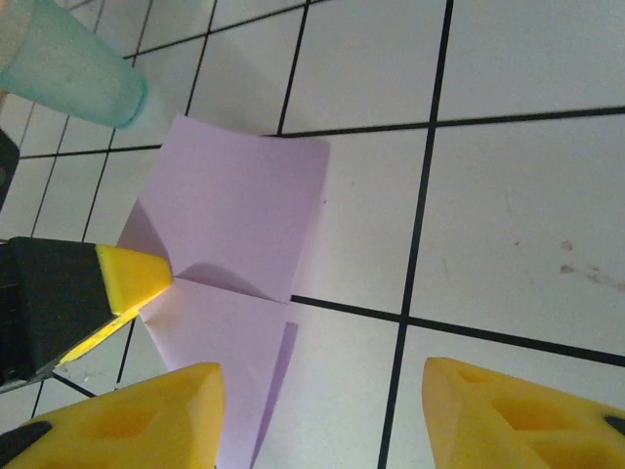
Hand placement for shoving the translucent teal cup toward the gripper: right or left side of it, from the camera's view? left
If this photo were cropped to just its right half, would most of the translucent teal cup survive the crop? no
